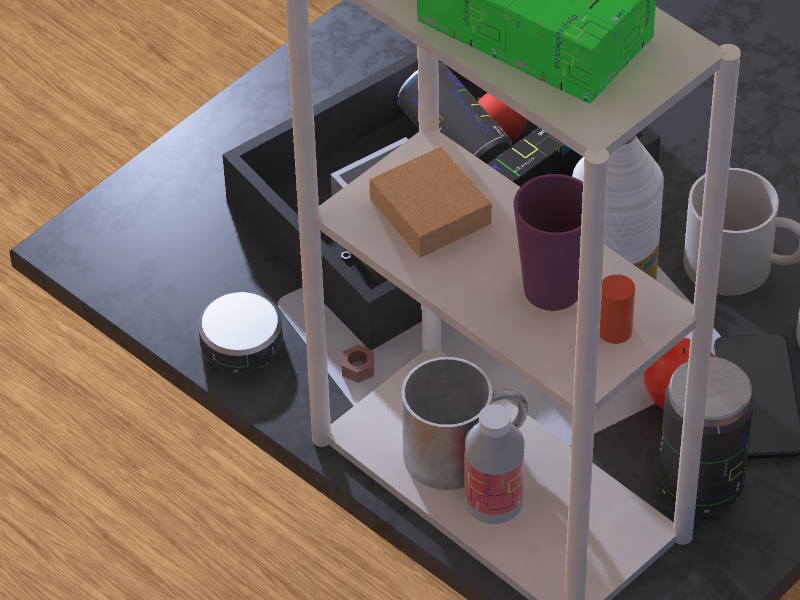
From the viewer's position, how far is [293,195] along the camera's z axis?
10.257ft

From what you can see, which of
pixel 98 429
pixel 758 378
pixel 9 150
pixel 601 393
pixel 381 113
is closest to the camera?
pixel 601 393

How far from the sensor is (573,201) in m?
2.548

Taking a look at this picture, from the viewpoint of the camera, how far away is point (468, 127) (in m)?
3.076

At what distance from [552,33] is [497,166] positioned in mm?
761

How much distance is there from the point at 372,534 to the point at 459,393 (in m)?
0.954

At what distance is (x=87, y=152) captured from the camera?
4256mm

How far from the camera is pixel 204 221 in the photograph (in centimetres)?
310.8

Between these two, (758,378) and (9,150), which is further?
(9,150)

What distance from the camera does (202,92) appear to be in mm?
4334

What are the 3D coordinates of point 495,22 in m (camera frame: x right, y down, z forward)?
(0.075, -0.219, 2.305)

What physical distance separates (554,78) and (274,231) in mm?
792

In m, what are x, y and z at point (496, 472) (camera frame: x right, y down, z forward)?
(0.091, 0.163, 2.763)

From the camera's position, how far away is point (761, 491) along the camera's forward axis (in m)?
2.861

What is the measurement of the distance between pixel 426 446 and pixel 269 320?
25.5 cm

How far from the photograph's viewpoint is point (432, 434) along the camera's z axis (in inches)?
109.87

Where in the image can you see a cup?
(550, 239)

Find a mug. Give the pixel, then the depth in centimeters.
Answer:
(446, 417), 290.2 centimeters

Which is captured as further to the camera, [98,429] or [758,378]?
[98,429]
